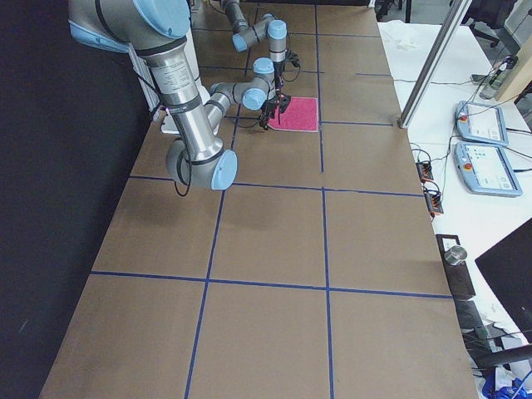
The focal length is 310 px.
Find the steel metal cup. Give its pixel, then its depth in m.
(456, 255), 1.093 m
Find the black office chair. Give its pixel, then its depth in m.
(492, 14), 2.978 m
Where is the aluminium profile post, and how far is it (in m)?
(450, 31), 1.054 m
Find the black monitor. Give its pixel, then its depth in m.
(506, 266), 0.885 m
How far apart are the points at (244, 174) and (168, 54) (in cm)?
68.2
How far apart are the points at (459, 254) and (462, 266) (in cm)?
4.3
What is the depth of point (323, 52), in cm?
181.0
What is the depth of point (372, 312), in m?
0.96
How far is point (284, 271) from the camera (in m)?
1.04
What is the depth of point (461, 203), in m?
1.33
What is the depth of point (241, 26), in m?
1.39
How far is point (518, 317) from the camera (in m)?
0.90
